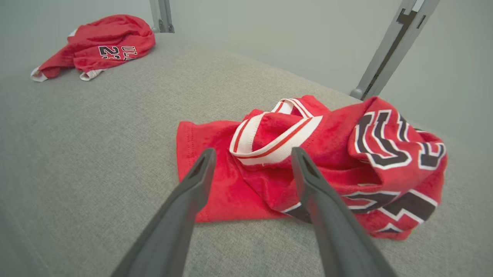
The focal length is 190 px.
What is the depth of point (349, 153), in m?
0.14
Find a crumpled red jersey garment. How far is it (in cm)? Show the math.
Pixel: (339, 157)
Opposite edges: (177, 150), (444, 173)
Span in pixels = sqrt((444 - 177)^2 + (173 - 150)^2) = 268 px
Physical span ≈ 22.0 cm
Depth = focal length * physical span / span in pixels = 190 * 22.0 / 268 = 15.6 cm
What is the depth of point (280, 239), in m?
0.17
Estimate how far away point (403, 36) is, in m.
0.54
